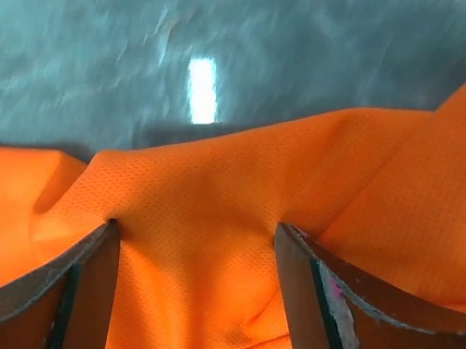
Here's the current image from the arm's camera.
Tell me whether the orange cloth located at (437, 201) is left or right of the end effector. right
